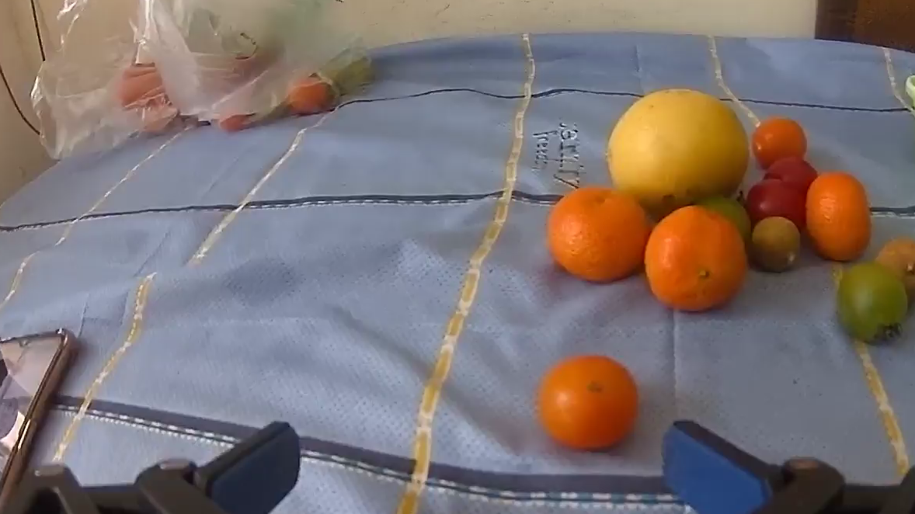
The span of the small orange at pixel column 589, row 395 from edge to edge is 0.03 m.
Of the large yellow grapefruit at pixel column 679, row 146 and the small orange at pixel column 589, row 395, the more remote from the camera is the large yellow grapefruit.
